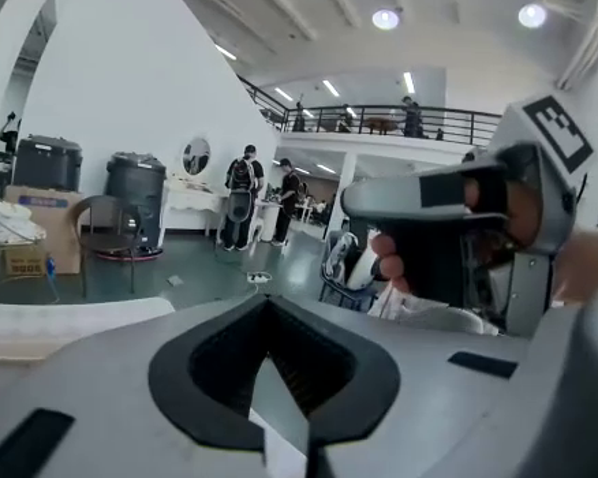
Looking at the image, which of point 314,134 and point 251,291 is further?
point 314,134

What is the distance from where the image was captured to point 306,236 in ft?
17.24

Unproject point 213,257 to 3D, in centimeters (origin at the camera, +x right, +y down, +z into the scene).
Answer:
(-105.8, 25.8, 247.1)

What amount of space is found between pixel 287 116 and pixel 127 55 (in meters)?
5.43

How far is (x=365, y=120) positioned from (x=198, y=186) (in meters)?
4.73

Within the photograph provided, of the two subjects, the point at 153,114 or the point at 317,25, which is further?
the point at 317,25

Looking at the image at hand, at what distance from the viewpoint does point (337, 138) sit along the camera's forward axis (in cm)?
493.3

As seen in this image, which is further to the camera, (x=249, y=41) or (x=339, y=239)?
(x=249, y=41)

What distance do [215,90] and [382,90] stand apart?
651.6 cm

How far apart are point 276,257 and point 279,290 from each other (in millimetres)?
1006

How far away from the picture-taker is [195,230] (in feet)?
9.94

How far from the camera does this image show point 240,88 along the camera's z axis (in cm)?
265.3

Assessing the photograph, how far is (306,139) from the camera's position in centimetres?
545.3

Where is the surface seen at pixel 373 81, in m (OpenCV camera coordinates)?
(2.735, -5.120, 5.629)

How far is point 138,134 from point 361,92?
7.63 meters

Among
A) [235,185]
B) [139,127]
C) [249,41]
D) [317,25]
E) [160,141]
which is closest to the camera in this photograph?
[139,127]

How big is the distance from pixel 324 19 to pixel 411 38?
251.8 centimetres

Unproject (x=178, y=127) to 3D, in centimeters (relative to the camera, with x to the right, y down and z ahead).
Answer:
(-155.7, -142.3, 212.2)

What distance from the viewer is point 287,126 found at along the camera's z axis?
244.21 inches

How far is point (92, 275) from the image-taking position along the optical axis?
120.8 cm

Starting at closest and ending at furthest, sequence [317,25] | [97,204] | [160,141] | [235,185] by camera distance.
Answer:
[97,204] < [160,141] < [235,185] < [317,25]

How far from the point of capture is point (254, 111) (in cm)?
307.5

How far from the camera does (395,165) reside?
5.26 metres
